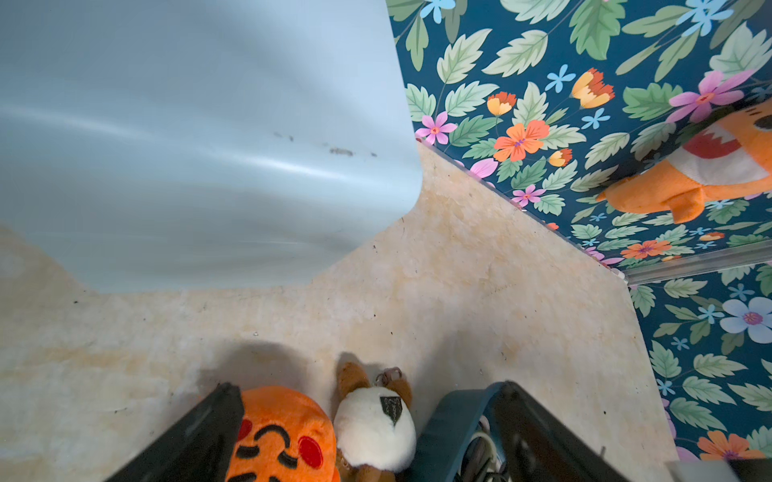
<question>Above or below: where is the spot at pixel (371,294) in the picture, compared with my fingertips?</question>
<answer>above</answer>
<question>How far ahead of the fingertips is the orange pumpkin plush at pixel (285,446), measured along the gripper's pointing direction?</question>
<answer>approximately 25mm</answer>
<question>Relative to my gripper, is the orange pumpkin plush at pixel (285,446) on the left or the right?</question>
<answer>left</answer>
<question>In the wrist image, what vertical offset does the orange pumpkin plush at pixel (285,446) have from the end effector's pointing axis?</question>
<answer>77mm down</answer>
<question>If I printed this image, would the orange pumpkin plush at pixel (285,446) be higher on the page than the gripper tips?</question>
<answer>no</answer>
